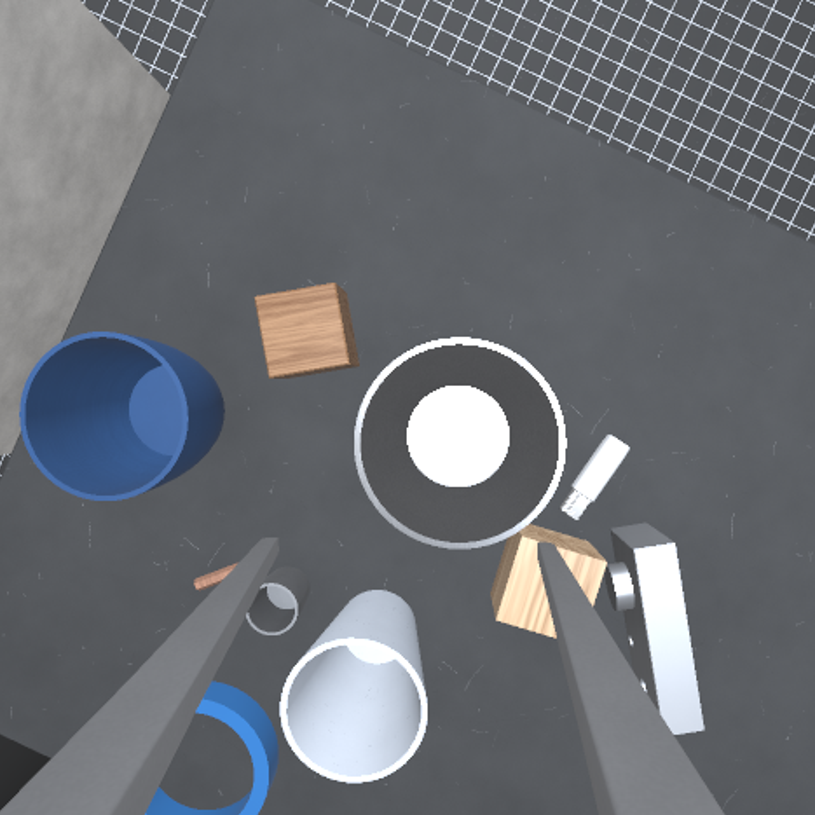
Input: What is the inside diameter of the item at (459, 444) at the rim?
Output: 10.7 cm.
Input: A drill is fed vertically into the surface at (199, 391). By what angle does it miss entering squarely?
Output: 88°.
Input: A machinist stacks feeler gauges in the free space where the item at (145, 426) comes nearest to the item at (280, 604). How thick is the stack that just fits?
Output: 7.6 cm.
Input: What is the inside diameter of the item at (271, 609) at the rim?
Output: 2.7 cm.
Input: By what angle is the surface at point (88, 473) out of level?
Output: 88°.
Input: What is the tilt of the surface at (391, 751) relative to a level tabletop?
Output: 84°.
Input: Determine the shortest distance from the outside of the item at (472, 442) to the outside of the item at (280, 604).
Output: 7.4 cm.
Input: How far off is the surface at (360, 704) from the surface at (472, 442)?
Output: 16.3 cm.
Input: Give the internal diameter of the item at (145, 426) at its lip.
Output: 7.8 cm.
